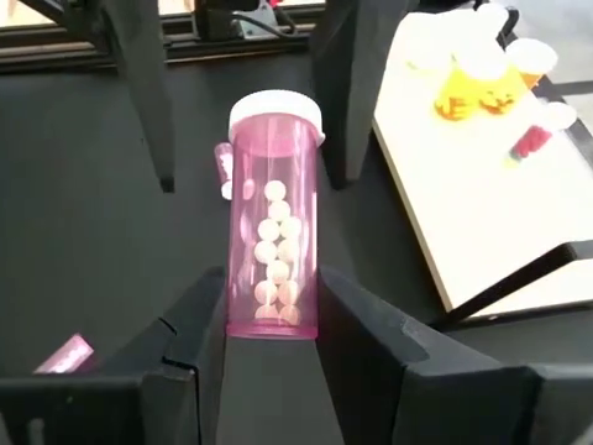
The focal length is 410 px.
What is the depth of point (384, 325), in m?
0.071
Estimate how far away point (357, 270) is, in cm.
39.8
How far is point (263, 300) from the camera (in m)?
0.091
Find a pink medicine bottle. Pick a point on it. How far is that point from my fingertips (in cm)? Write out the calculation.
Where the fingertips would meet: pixel (278, 288), depth ≈ 10.9 cm
Pink medicine bottle: pixel (276, 136), depth ≈ 10.4 cm
Ahead = object depth - fingertip depth = 10.4 - 10.9 = -0.5 cm
Right of the fingertips ≈ -0.1 cm
Down from the fingertips ≈ -4.0 cm
Straight-line distance = sqrt(ahead^2 + right^2 + down^2) = sqrt((-0.5)^2 + (-0.1)^2 + (-4.0)^2) = 4.0 cm
